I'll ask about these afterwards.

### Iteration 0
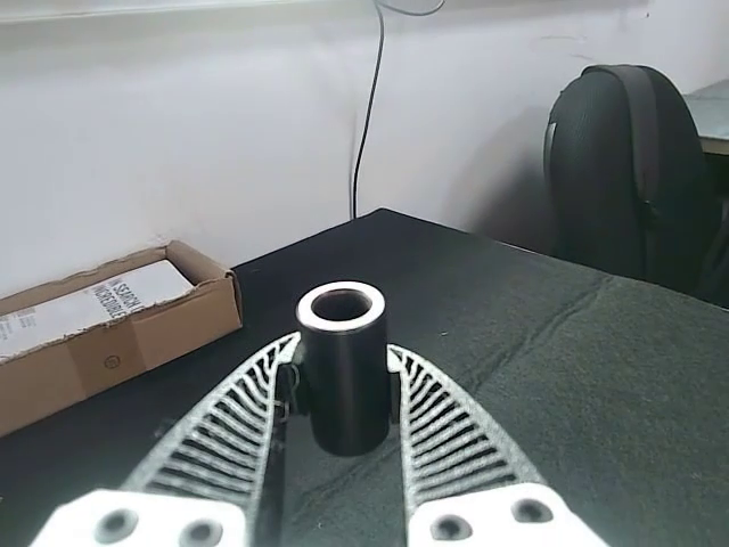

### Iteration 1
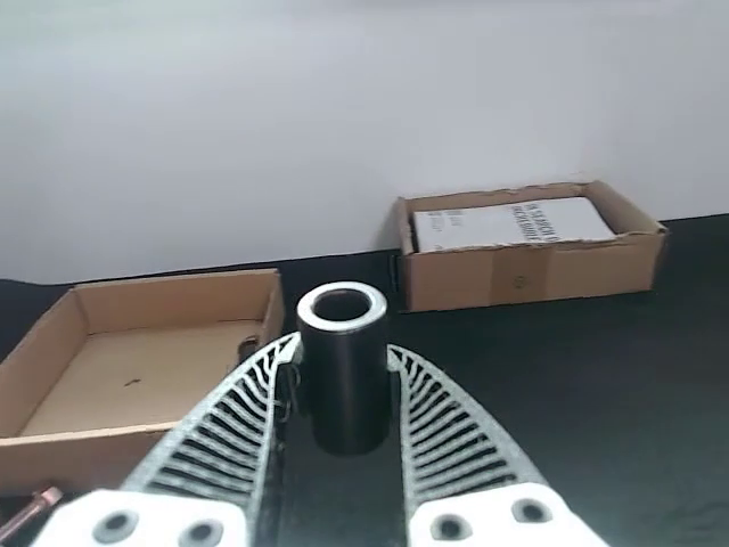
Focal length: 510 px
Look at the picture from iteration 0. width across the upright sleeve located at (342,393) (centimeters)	2.2
